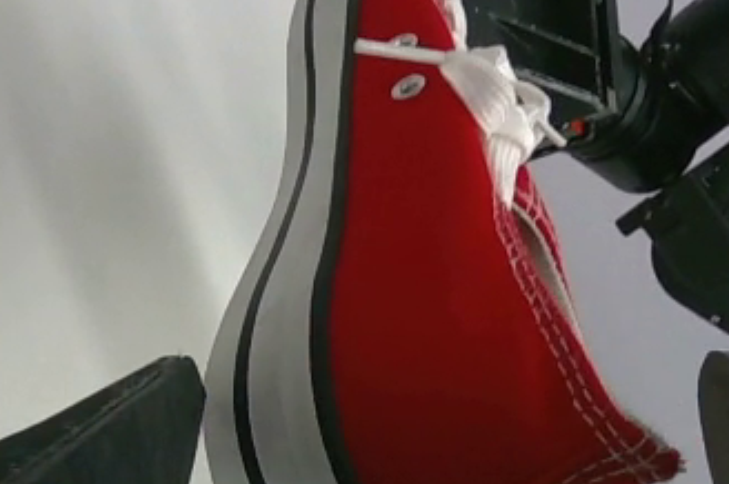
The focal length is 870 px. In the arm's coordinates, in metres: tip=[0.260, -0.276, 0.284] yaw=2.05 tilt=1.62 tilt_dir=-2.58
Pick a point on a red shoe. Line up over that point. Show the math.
Red shoe: at (416, 425)
Going straight down, the gripper lands at: (445, 377)
Error right in the picture ≈ -0.003 m
Error up in the picture ≈ -0.011 m
Picture right, in the arm's axes = (cos(yaw), sin(yaw)) = (cos(2.05), sin(2.05)) = (-0.461, 0.887)
Picture up, in the arm's axes = (-sin(yaw), cos(yaw)) = (-0.887, -0.461)
Move = error right × picture right + error up × picture up = -0.003 × (-0.461, 0.887) + (-0.011) × (-0.887, -0.461) = (0.011, 0.002) m
Target = tip + move = (0.260, -0.276) + (0.011, 0.002) = (0.271, -0.274) m
Distance to move = √(0.011² + 0.002²) = 0.011 m
Lined up already (within 0.02 m)? 0.011 < 0.02, so yes
